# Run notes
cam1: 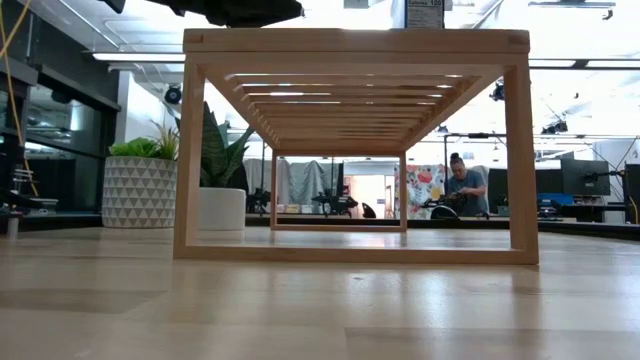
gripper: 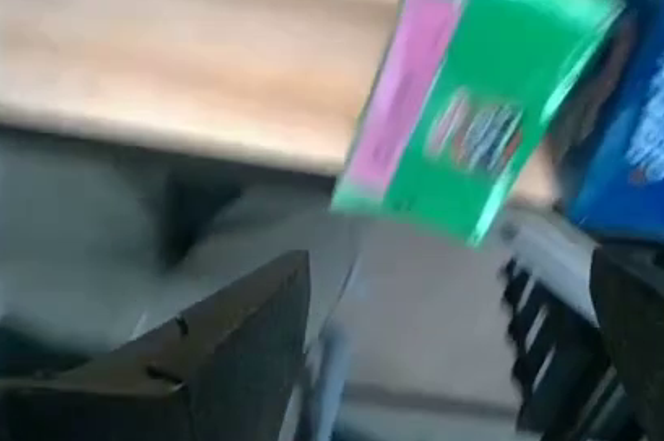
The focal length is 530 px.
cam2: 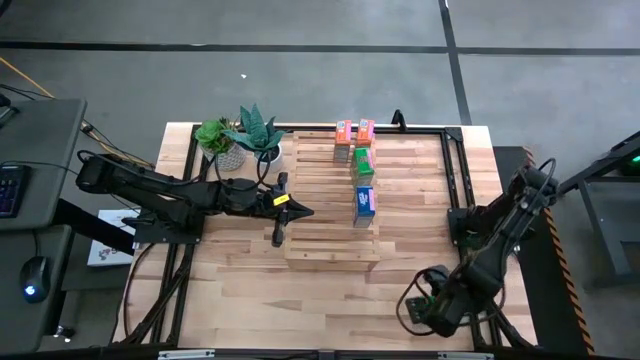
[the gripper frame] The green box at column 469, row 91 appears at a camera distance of 119 mm.
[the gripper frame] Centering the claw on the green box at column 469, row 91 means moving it 4 mm right and 32 mm up.
